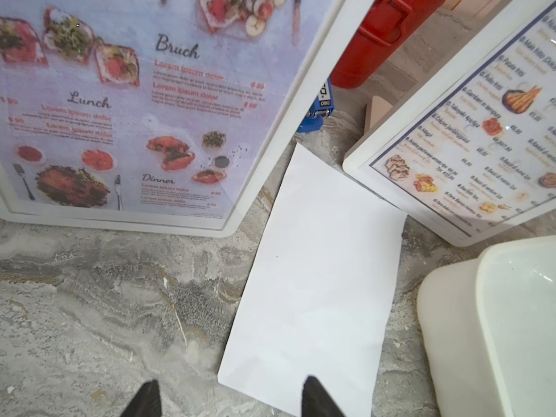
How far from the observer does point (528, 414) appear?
333mm

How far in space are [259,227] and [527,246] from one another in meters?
0.226

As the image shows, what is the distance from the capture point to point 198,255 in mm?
229

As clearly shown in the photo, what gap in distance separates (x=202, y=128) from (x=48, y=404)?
0.605 ft

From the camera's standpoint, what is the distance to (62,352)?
0.171m

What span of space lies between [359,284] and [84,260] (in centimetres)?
23.4

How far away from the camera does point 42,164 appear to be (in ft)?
0.472

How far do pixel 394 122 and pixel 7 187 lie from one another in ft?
0.939

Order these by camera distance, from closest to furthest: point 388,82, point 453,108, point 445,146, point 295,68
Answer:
point 295,68
point 453,108
point 445,146
point 388,82

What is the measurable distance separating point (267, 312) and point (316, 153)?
6.07 inches

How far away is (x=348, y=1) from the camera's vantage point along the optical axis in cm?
11.6

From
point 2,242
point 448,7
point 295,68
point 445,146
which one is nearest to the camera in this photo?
point 295,68

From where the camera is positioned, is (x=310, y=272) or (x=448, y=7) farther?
(x=448, y=7)

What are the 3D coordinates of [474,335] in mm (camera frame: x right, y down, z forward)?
(141, 88, 243)

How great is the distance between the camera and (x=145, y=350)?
0.194 meters

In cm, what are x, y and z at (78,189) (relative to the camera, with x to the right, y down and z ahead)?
(-12.0, -1.1, 16.4)

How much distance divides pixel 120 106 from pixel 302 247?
18.8cm

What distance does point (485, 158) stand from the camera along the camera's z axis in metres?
0.285

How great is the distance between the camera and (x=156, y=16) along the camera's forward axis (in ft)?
0.340

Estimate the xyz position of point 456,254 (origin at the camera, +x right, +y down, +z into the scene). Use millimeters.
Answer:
(189, 47, 359)

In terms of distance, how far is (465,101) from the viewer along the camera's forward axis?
0.256m

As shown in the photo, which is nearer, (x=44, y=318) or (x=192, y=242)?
(x=44, y=318)
